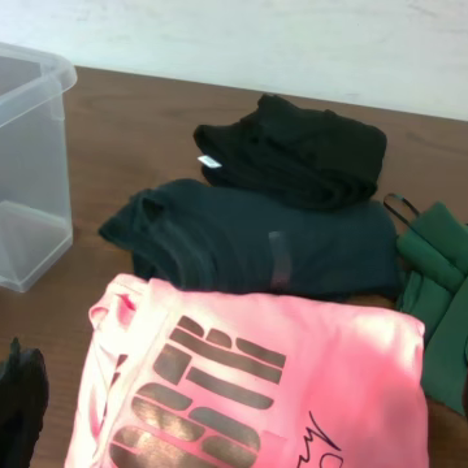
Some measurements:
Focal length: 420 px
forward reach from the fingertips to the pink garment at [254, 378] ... 9 cm.
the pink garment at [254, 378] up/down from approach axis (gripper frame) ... Down 8 cm.
